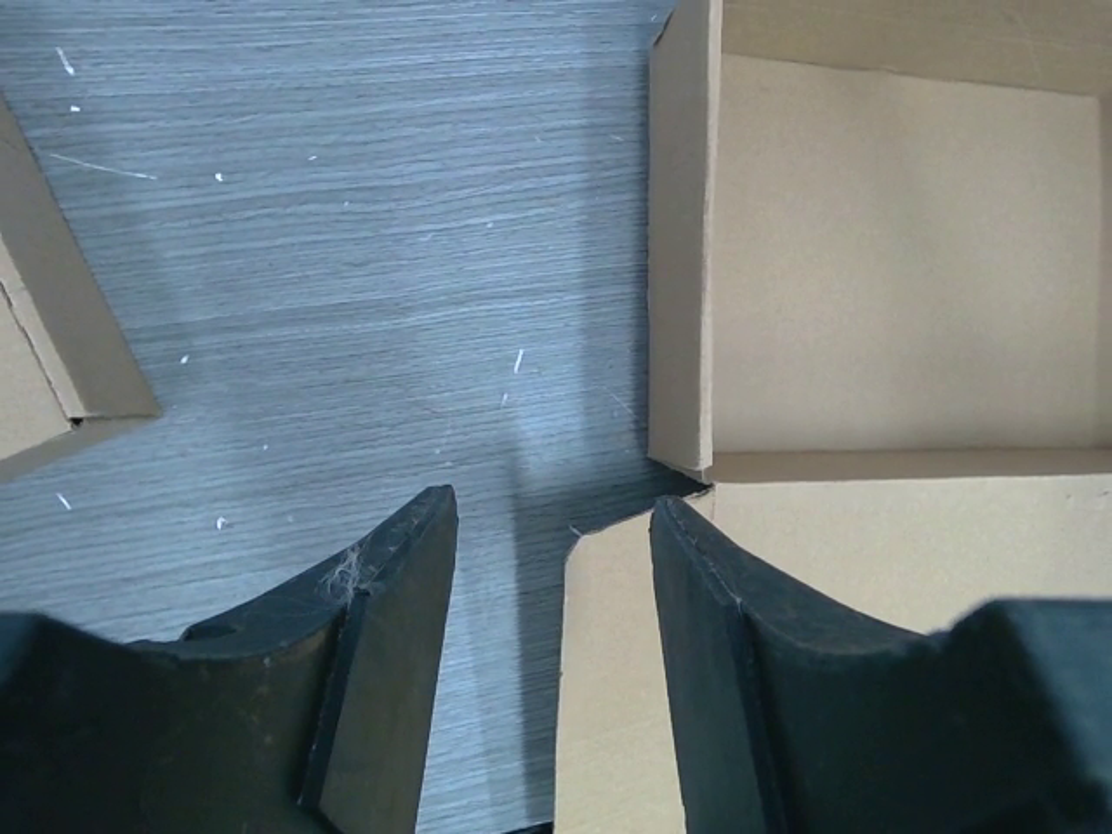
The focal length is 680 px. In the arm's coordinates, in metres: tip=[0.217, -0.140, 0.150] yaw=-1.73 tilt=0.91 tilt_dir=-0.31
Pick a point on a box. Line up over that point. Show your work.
Box: pixel (75, 390)
Spot straight below the gripper: (485, 463)
Error right in the picture ≈ -0.130 m
Error up in the picture ≈ 0.026 m
Picture right, in the arm's axes = (cos(yaw), sin(yaw)) = (cos(-1.73), sin(-1.73)) = (-0.159, -0.987)
Picture up, in the arm's axes = (-sin(yaw), cos(yaw)) = (0.987, -0.159)
Move = error right · picture right + error up · picture up = -0.130 · (-0.159, -0.987) + 0.026 · (0.987, -0.159) = (0.046, 0.124) m
Goal = tip + move = (0.217, -0.140) + (0.046, 0.124) = (0.263, -0.016) m
Length of the move = √(0.046² + 0.124²) = 0.132 m
Lined up to begin with (within 0.02 m)? 0.132 ≥ 0.02, so no
